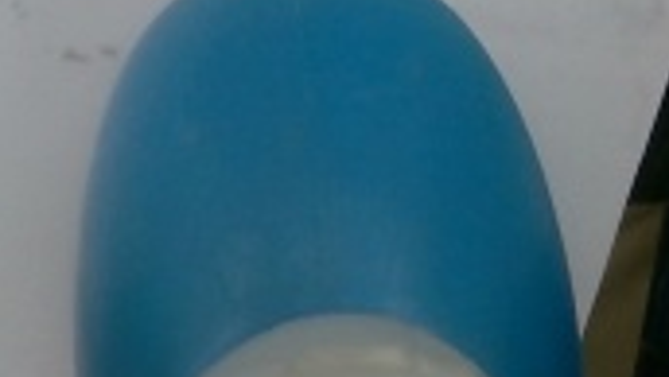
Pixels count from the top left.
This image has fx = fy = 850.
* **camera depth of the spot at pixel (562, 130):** 9.9 in
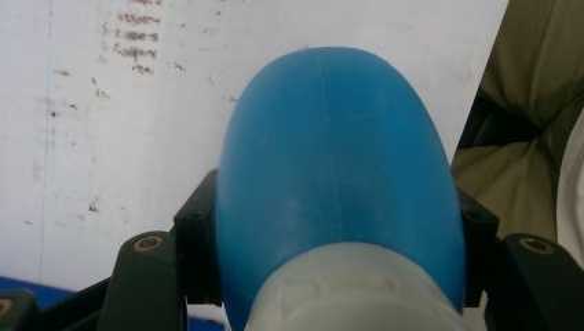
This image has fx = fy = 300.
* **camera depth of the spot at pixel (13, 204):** 9.4 in
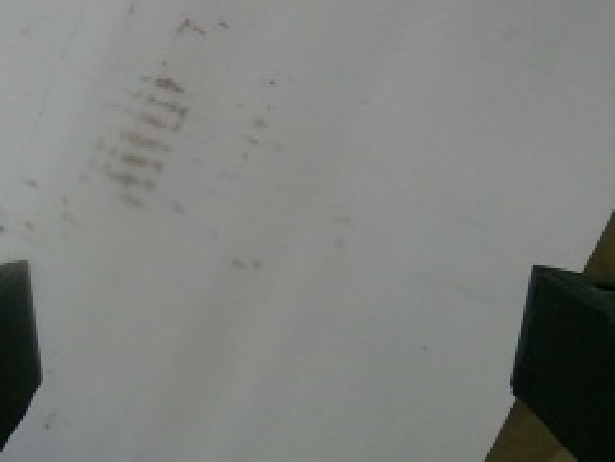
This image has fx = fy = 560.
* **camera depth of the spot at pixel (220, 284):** 11.7 in
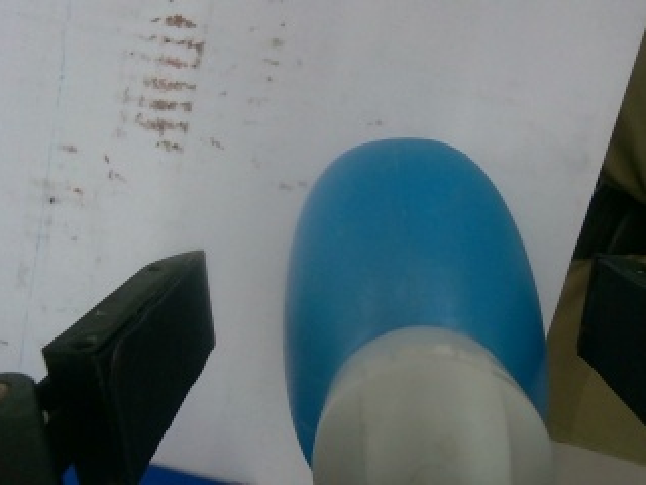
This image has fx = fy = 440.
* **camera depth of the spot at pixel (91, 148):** 10.1 in
